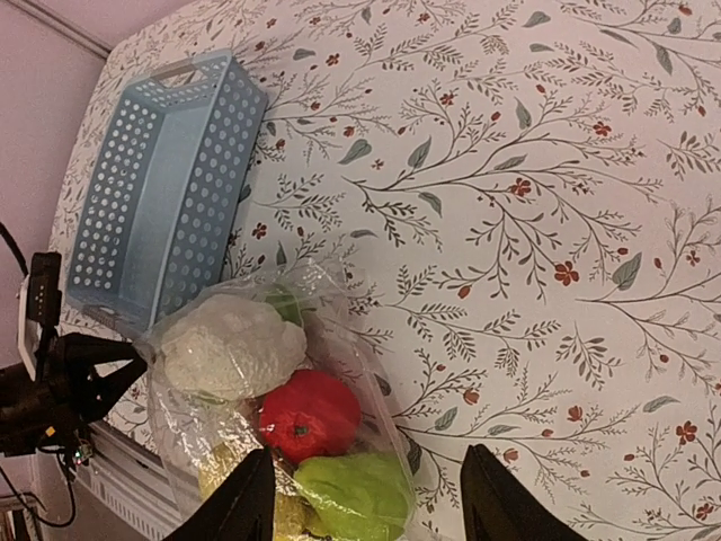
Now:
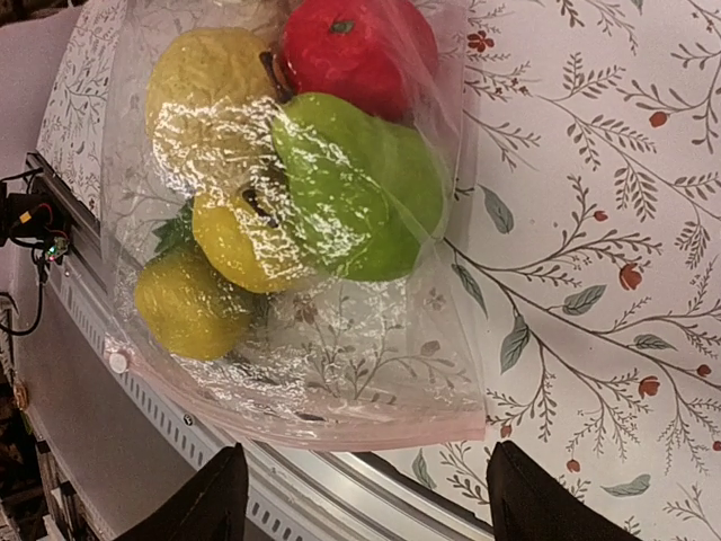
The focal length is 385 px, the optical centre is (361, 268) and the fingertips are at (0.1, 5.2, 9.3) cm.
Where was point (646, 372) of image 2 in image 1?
[504, 447]
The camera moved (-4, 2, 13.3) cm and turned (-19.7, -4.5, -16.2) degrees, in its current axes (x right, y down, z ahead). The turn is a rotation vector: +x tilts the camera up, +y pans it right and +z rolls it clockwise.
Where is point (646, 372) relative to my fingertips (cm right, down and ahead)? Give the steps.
Same point in image 1: (504, 447)
Lens distortion: too large to triangulate
Depth by eye ≈ 14.8 cm
Right of the camera ≈ 13.9 cm
Down from the camera ≈ 5.1 cm
From the fingertips = (right, down, depth) - fingertips = (13.9, 5.1, 14.8) - (0.1, 5.2, 9.3) = (13.8, -0.1, 5.5) cm
Is that point where the fingertips would close? no
